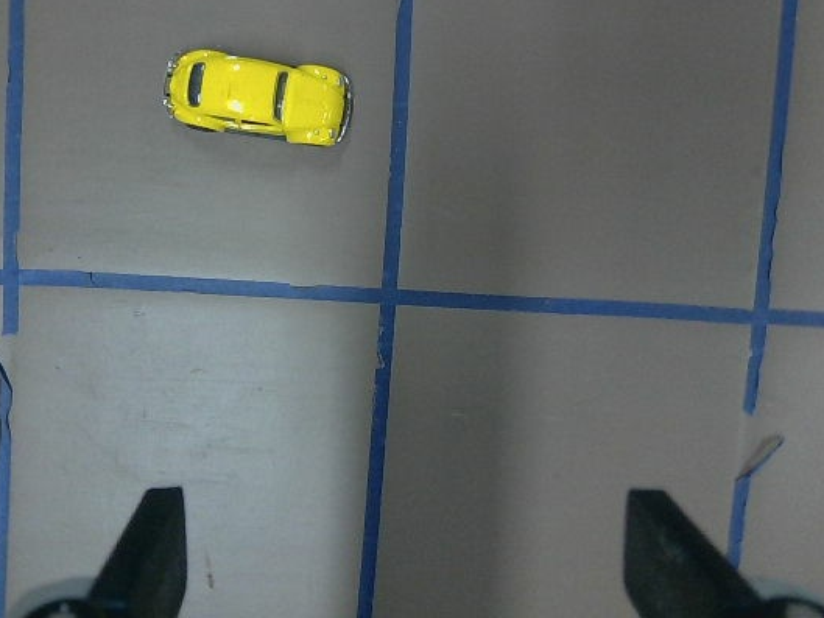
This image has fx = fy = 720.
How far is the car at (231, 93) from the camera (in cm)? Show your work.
Actual span ≈ 11.5 cm
Endpoints: (164, 84), (350, 109)
Apparent span = √((350 − 164)² + (109 − 84)²) = 188 px
Depth = focal length × actual span / apparent span = 720 × 11.5 / 188 = 44.0 cm
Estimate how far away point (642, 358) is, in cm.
46.9
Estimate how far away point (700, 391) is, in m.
0.471
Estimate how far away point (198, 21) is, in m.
0.451
